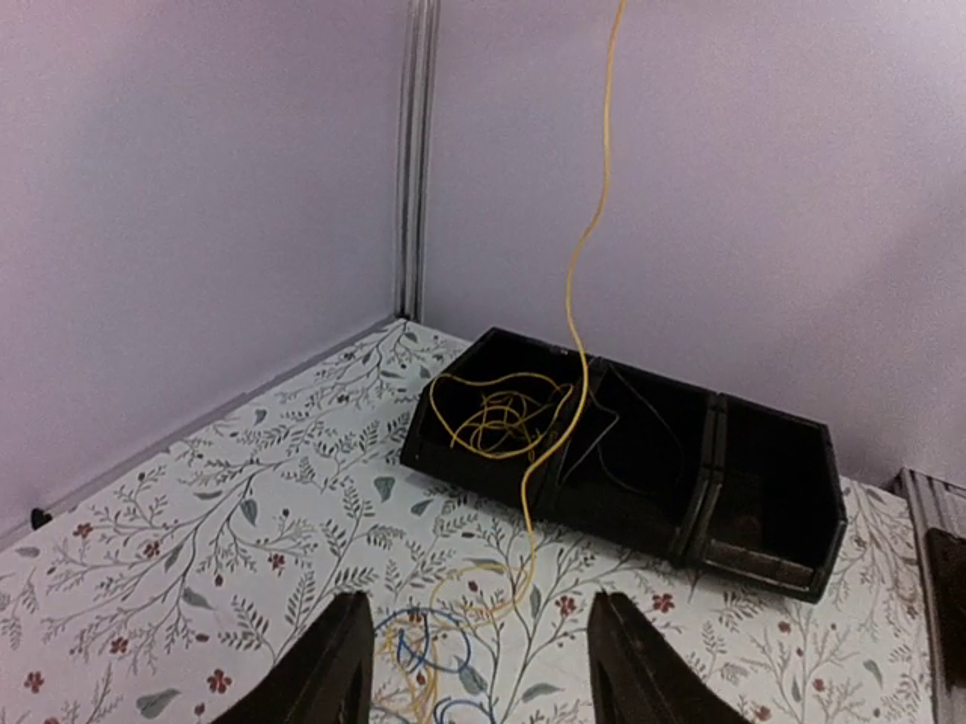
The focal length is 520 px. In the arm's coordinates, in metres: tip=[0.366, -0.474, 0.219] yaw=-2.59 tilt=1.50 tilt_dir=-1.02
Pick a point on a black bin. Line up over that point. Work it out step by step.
Black bin: pixel (770, 528)
Where the gripper would land: below the image
Gap right in the image ~ 0.291 m
Gap up in the image ~ 0.219 m
Image right, in the arm's axes = (cos(yaw), sin(yaw)) = (cos(-2.59), sin(-2.59)) = (-0.852, -0.524)
Image up, in the arm's axes = (-sin(yaw), cos(yaw)) = (0.524, -0.852)
Move = gap right * image right + gap up * image up = 0.291 * (-0.852, -0.524) + 0.219 * (0.524, -0.852) = (-0.133, -0.339) m
New position = tip + move = (0.366, -0.474) + (-0.133, -0.339) = (0.233, -0.813) m
Distance to move = sqrt((-0.133)**2 + (-0.339)**2) = 0.364 m
Lined up before the move (within 0.02 m)? 0.364 >= 0.02, so no
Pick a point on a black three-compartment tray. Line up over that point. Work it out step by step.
Black three-compartment tray: pixel (735, 496)
Where the gripper would land: below the image
Gap right in the image ~ 0.270 m
Gap up in the image ~ 0.264 m
Image right, in the arm's axes = (cos(yaw), sin(yaw)) = (cos(-2.59), sin(-2.59)) = (-0.852, -0.524)
Image up, in the arm's axes = (-sin(yaw), cos(yaw)) = (0.524, -0.852)
Move = gap right * image right + gap up * image up = 0.270 * (-0.852, -0.524) + 0.264 * (0.524, -0.852) = (-0.092, -0.366) m
New position = tip + move = (0.366, -0.474) + (-0.092, -0.366) = (0.274, -0.840) m
Distance to move = sqrt((-0.092)**2 + (-0.366)**2) = 0.377 m
Lined up before the move (within 0.02 m)? 0.377 >= 0.02, so no
